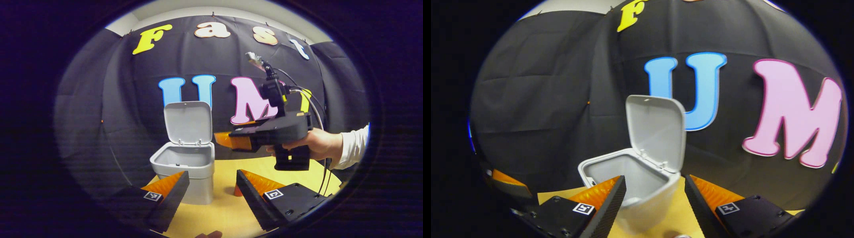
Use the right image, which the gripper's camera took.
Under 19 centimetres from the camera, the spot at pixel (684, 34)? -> no
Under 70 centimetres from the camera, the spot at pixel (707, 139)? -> yes
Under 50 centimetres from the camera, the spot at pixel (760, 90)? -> yes
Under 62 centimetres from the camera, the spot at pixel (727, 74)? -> yes
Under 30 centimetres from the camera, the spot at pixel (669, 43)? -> no
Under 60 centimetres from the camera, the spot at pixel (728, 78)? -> yes
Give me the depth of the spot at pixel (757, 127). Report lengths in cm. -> 23.9 centimetres
